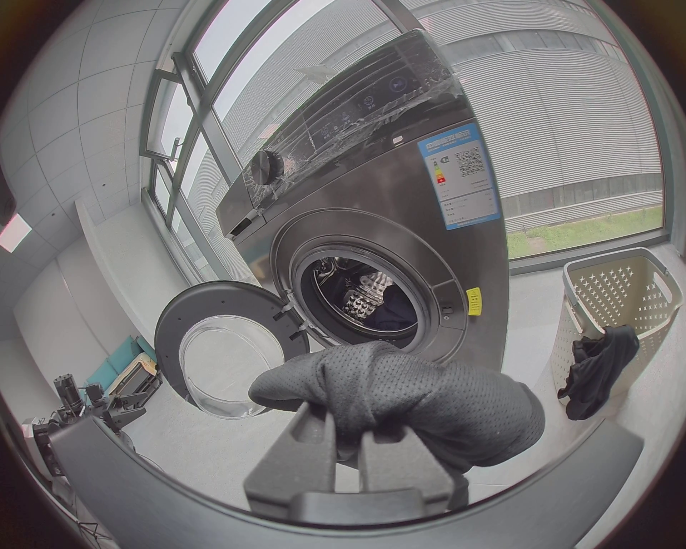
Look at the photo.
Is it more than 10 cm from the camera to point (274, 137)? Yes
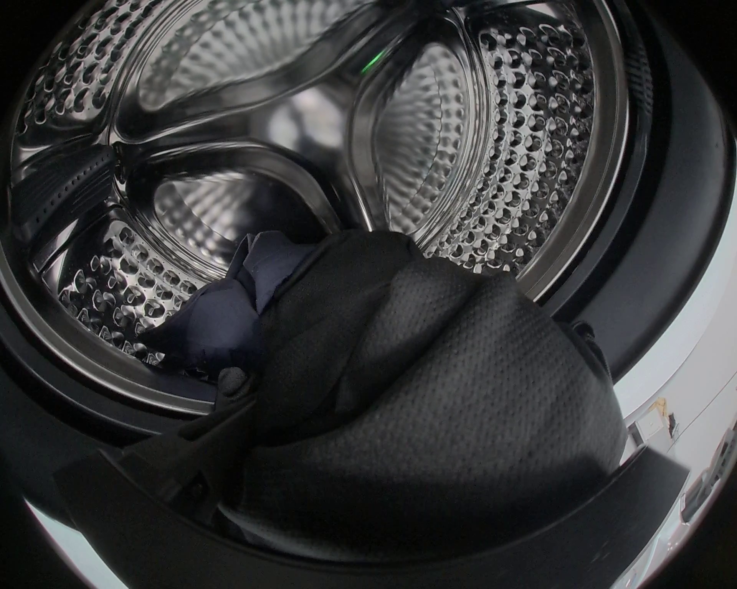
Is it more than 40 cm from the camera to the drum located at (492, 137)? No
